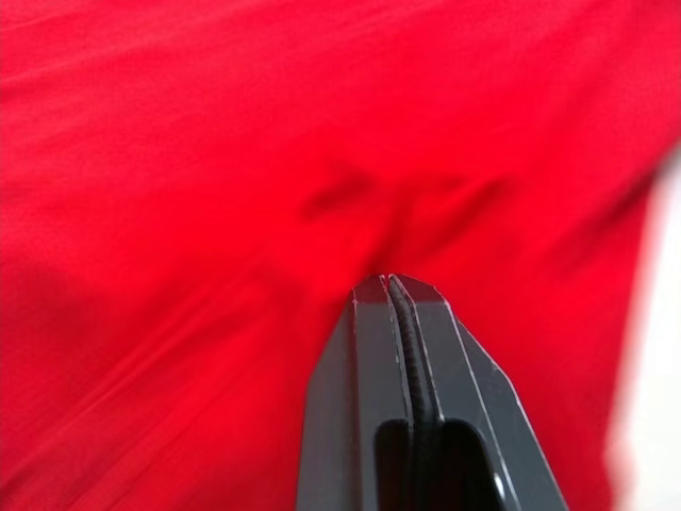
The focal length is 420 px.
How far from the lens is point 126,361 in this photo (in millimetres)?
88

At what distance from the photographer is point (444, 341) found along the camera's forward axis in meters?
0.068

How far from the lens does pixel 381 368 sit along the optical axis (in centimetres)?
6.3

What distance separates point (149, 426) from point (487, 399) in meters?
0.065

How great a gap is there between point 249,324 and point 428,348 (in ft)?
0.138

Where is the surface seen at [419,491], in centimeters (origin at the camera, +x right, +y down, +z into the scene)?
(1.2, 3.5, 6.1)

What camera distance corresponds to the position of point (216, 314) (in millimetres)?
91

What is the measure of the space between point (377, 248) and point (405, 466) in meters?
0.051

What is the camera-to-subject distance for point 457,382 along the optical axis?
0.062m

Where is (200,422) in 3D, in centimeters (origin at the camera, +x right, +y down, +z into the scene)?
(-2.8, 3.4, 8.3)

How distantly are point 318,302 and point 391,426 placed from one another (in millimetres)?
41

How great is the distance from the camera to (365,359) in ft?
0.212

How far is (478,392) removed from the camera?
0.199 feet

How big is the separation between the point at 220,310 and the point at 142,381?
0.070ft

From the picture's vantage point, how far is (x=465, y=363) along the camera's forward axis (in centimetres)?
6.5

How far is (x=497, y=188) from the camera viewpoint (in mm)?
105

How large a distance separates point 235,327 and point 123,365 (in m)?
0.024

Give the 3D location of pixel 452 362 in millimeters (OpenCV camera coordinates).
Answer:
(17, 17, 65)

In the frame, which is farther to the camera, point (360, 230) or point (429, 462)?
point (360, 230)

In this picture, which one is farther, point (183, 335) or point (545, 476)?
point (183, 335)

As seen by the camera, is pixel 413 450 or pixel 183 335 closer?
pixel 413 450
